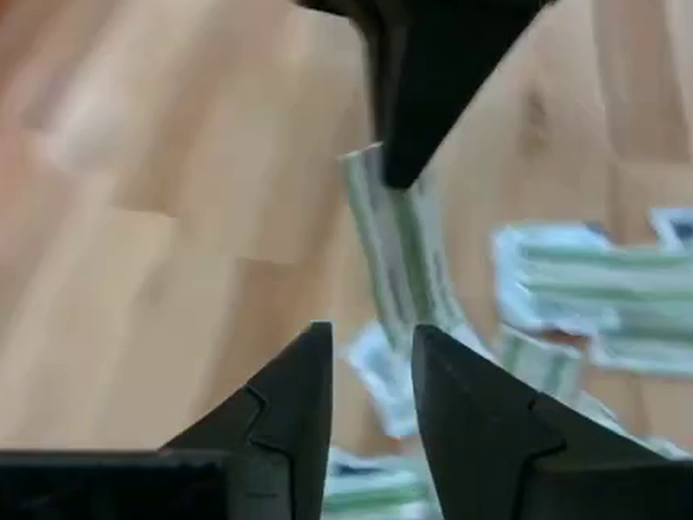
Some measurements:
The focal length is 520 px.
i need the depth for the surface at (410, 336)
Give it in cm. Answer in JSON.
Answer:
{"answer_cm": 22.9}
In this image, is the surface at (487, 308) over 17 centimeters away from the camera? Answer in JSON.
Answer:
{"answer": true}
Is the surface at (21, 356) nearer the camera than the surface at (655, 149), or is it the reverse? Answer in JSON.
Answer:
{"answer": "surface at (21, 356)"}
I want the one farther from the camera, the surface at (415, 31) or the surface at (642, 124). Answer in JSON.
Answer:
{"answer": "surface at (642, 124)"}
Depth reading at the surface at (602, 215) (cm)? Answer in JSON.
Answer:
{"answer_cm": 26.1}
